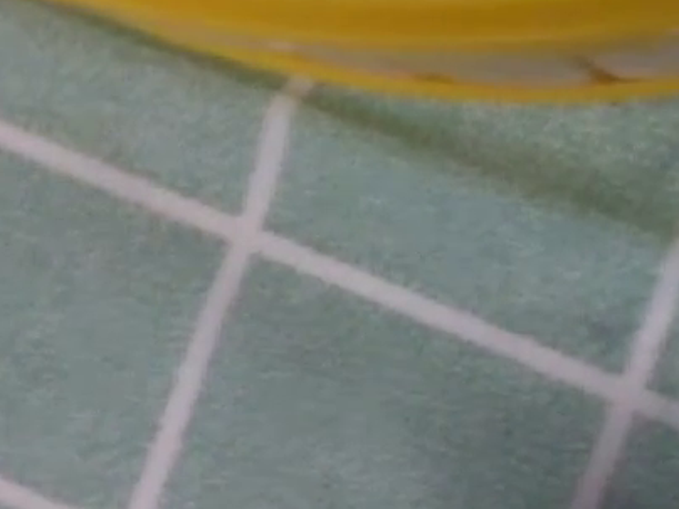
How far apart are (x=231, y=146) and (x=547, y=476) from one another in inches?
2.10

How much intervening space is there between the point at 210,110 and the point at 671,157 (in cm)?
5.4

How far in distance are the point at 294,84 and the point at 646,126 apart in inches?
1.63

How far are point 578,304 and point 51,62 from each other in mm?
69

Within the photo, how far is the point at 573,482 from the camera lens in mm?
170

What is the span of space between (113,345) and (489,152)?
0.165ft

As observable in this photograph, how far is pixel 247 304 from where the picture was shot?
0.184 m

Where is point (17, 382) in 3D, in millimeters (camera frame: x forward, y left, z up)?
(192, 37, -15)

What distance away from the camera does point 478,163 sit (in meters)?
0.174

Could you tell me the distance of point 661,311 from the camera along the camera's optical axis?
0.167m

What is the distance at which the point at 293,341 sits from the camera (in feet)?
0.597

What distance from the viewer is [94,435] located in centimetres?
18.9

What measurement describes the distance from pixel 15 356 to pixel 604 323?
0.071 metres

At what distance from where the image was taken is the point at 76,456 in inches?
7.47

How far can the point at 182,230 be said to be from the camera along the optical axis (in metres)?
0.186

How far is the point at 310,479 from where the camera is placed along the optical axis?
0.181m

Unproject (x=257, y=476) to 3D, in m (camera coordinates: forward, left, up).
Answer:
(0.183, 0.009, -0.026)

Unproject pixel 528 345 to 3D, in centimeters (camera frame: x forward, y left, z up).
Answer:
(17.2, -2.1, -1.0)
